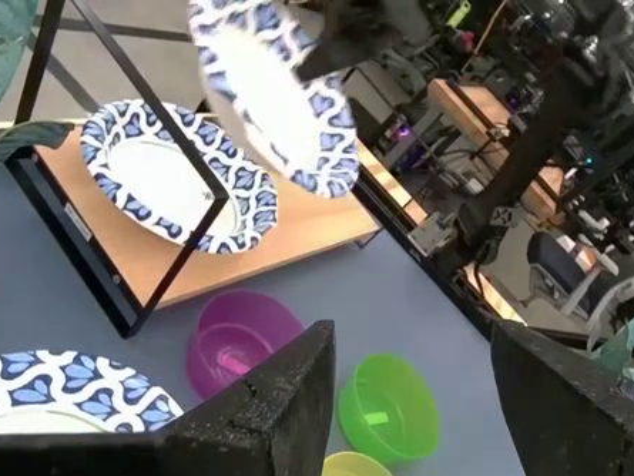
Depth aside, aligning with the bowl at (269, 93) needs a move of 10 centimetres to the left and 6 centimetres up.
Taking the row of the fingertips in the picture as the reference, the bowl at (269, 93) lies above it.
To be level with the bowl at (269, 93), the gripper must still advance 34 centimetres.
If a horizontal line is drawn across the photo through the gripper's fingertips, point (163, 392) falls below it.
